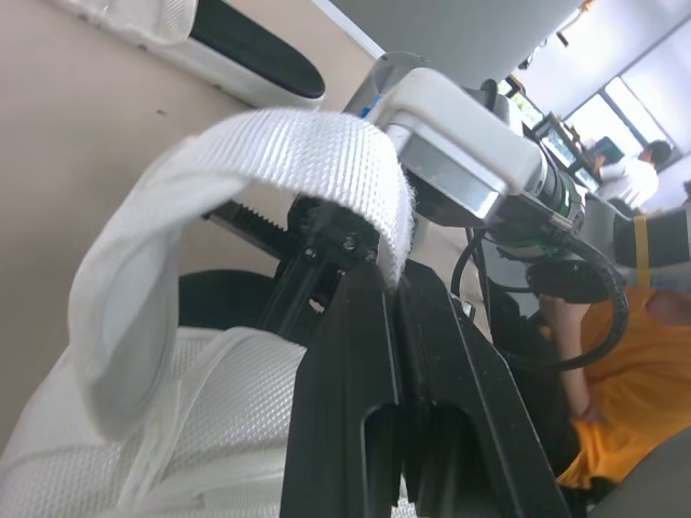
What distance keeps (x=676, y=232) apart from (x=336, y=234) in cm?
26.8

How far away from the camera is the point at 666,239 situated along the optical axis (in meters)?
0.290

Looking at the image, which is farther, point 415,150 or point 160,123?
point 160,123

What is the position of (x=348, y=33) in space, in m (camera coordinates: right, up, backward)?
(-0.001, 0.321, -0.608)

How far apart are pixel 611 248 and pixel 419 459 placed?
0.313 metres

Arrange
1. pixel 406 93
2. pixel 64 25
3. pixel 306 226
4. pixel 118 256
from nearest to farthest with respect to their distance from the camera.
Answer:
pixel 118 256
pixel 406 93
pixel 306 226
pixel 64 25

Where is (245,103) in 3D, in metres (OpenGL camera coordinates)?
(-0.077, 0.115, -0.317)

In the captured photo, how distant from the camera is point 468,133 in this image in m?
0.114

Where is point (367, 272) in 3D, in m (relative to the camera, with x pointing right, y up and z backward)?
(0.004, -0.003, -0.082)

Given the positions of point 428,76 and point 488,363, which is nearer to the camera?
point 488,363

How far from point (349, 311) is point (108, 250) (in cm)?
3.7

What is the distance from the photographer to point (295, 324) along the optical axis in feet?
0.499

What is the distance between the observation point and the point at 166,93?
0.856 ft

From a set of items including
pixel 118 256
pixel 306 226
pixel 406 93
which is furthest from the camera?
pixel 306 226

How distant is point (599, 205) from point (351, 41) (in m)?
0.431

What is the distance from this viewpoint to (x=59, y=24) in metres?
0.235

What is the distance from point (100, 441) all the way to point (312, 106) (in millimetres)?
292

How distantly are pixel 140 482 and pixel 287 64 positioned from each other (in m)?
0.315

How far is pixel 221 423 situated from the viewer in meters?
0.099

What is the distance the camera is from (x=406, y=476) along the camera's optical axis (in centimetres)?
6.2

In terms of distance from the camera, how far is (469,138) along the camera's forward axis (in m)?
0.114

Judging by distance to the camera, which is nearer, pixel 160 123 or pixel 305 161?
pixel 305 161

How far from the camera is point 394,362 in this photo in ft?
0.204
